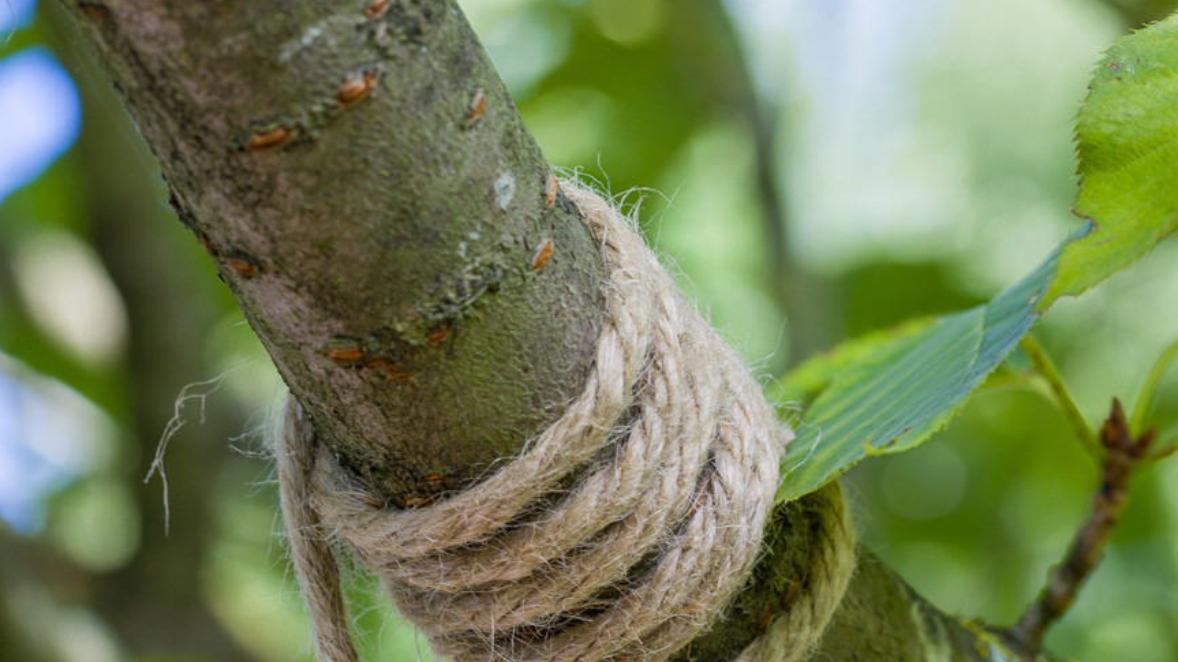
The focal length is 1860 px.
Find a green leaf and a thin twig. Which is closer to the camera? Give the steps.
Green leaf: at (902, 382), depth ≈ 25.9 cm
Thin twig: at (1091, 530), depth ≈ 30.2 cm
Depths: 25.9 < 30.2
Closer to the camera: green leaf
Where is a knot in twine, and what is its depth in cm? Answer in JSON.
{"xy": [558, 582], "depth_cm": 23.4}
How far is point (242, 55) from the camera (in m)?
0.195
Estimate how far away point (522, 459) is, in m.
0.225
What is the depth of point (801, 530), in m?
0.250
